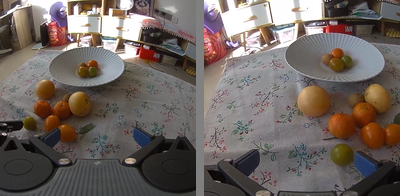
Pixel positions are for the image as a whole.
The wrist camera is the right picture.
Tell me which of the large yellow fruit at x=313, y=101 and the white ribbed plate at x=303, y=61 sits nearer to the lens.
The large yellow fruit
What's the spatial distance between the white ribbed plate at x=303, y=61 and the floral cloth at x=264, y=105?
12.6 cm
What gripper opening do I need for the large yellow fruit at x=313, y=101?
4.9 cm
